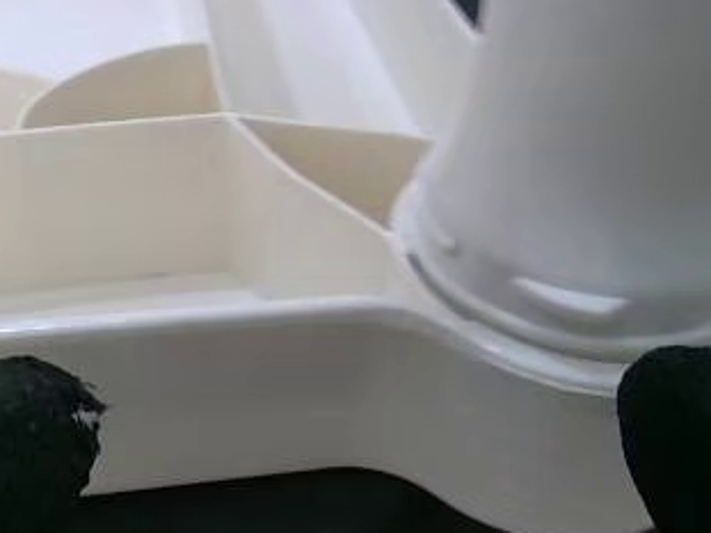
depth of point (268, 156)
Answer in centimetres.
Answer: I'd say 12.3 centimetres.
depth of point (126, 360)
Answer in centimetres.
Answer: I'd say 9.6 centimetres.
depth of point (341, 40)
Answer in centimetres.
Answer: I'd say 22.0 centimetres.
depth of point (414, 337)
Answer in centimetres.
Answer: I'd say 9.8 centimetres.
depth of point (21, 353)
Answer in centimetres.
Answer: I'd say 9.1 centimetres.
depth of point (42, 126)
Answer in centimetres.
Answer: I'd say 13.1 centimetres.
